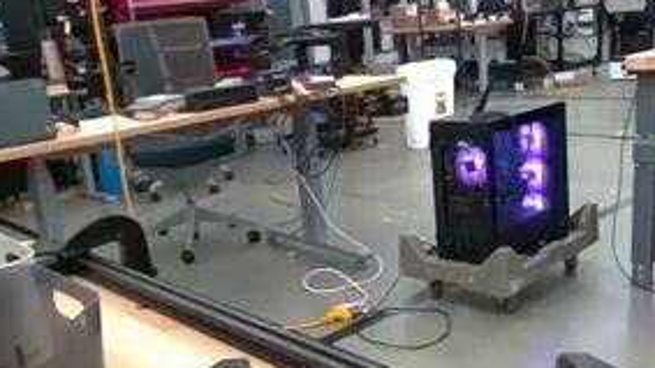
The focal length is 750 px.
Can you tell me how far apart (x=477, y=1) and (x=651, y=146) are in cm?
292.1

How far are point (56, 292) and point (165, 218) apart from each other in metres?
3.28

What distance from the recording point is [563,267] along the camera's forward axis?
267.5 cm

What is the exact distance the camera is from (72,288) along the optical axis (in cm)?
50.7

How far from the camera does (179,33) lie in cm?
305.5

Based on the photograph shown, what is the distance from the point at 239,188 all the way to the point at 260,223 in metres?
0.79

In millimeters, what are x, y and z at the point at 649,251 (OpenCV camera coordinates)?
(1018, 216, 2361)

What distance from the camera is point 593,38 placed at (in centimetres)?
472.3

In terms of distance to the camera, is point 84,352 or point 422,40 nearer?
point 84,352

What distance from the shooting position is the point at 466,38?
4.84 m

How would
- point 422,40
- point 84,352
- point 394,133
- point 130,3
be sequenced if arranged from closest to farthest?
point 84,352
point 130,3
point 422,40
point 394,133

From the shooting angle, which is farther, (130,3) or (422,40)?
(422,40)

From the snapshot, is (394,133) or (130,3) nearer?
(130,3)

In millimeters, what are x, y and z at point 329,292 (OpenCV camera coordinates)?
(8, 395, 2678)

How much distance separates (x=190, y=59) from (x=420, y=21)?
68.12 inches

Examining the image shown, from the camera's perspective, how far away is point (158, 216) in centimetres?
379.8

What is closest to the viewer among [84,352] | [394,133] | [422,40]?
[84,352]

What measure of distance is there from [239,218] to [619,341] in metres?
2.00

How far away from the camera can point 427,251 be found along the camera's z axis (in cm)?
260.8

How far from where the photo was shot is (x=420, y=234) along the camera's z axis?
124.05 inches

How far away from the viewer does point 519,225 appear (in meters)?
2.54

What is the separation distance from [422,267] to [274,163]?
2332mm

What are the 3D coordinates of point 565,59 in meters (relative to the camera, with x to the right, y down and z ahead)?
(1.481, -0.764, 4.752)
